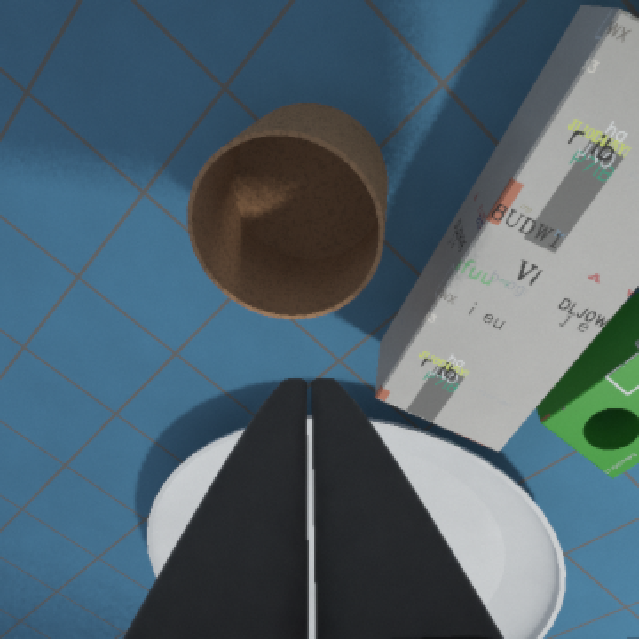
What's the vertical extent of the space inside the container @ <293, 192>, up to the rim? 42 millimeters
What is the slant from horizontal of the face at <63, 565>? 0°
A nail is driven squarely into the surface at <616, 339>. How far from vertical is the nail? 90°
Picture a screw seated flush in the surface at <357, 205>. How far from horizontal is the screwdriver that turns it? 90°
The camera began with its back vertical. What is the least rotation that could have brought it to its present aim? 59°
